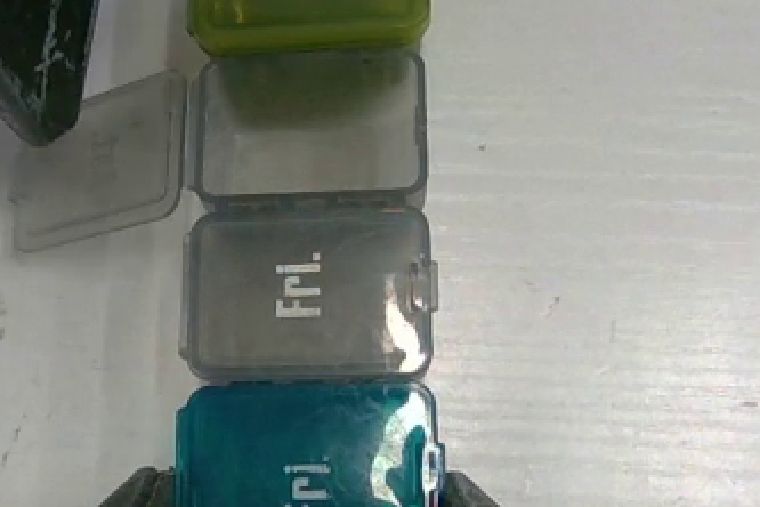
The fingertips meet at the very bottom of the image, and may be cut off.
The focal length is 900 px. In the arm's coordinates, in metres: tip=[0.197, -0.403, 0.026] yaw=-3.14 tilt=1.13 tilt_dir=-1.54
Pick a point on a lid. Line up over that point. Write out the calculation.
Lid: at (322, 291)
Spot straight below the gripper: (311, 494)
Gap right in the image: about 0.003 m
Gap up in the image: about 0.029 m
Image right, in the arm's axes = (cos(yaw), sin(yaw)) = (cos(-3.14), sin(-3.14)) = (-1.000, -0.002)
Image up, in the arm's axes = (-sin(yaw), cos(yaw)) = (0.002, -1.000)
Move = gap right * image right + gap up * image up = 0.003 * (-1.000, -0.002) + 0.029 * (0.002, -1.000) = (-0.003, -0.029) m
New position = tip + move = (0.197, -0.403) + (-0.003, -0.029) = (0.194, -0.432) m
Length of the move = sqrt((-0.003)^2 + (-0.029)^2) = 0.029 m
Lined up before moving (within 0.02 m)? 0.029 >= 0.02, so no
